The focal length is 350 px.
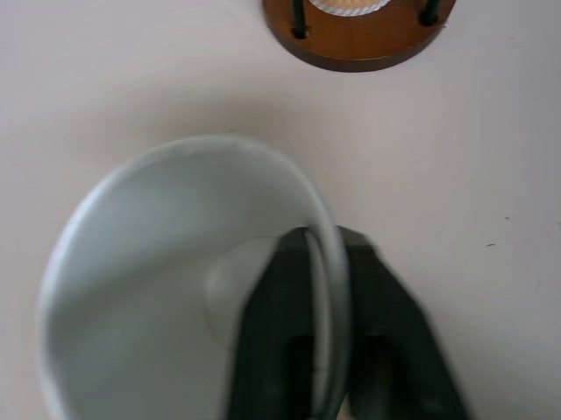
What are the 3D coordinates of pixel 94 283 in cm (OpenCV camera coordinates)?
(-4.9, 1.9, 8.9)

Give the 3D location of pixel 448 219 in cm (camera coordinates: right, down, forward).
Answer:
(7.7, 0.3, 15.7)

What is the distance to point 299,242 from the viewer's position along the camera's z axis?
7.4 centimetres

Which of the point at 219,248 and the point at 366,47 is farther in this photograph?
the point at 366,47

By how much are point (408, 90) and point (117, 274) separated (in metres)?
0.159

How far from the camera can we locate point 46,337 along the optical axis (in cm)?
7.8

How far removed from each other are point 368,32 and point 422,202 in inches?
3.63

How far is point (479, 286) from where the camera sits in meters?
0.150

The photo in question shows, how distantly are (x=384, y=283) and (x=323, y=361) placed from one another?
18 millimetres

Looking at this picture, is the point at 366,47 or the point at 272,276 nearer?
the point at 272,276

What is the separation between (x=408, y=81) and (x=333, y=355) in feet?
0.519

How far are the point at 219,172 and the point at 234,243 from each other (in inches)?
2.18

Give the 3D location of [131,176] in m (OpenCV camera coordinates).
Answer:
(-0.037, -0.009, 0.086)

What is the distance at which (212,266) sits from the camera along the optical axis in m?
0.133

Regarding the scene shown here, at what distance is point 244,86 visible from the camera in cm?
18.7

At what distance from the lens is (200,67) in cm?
19.3

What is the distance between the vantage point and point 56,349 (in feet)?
0.255

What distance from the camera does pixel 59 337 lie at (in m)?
0.079

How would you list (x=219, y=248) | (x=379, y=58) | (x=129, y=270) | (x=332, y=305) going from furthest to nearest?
(x=379, y=58) → (x=219, y=248) → (x=129, y=270) → (x=332, y=305)

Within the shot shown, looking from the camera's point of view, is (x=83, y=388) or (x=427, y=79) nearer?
(x=83, y=388)

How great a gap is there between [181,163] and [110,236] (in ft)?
0.099

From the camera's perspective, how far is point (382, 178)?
16.5 centimetres

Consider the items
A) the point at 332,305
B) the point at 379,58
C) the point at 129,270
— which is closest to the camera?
the point at 332,305
